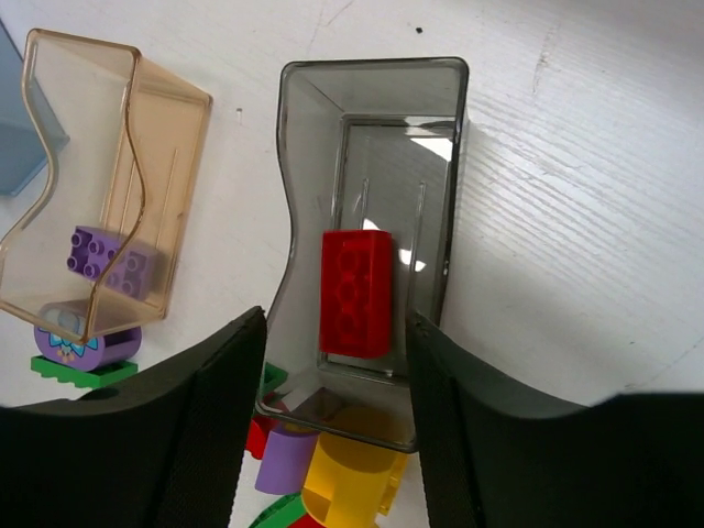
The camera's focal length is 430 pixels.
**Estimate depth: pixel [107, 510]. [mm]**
about 62mm

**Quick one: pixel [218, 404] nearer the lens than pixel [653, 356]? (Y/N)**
Y

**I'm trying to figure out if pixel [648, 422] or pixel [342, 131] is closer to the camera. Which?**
pixel [648, 422]

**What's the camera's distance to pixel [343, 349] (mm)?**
about 222mm

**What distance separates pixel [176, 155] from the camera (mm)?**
about 265mm

